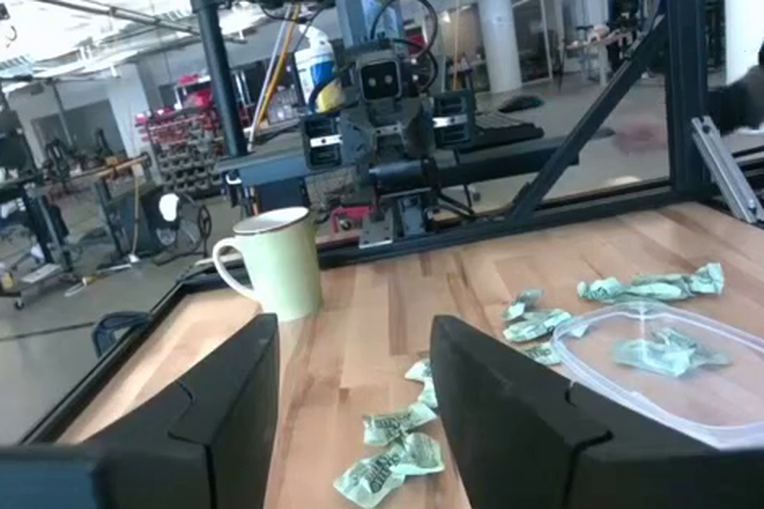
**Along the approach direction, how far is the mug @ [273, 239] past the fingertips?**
Roughly 35.4 centimetres ahead of the tips.

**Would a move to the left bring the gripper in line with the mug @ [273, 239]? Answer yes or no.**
Yes.

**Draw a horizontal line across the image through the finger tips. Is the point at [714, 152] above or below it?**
In the image, the point at [714, 152] is above the finger tips.

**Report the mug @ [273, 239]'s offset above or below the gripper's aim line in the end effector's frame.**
The gripper should go 10.2 centimetres down.

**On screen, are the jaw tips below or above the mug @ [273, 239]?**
The jaw tips appear below the mug @ [273, 239] in the picture.

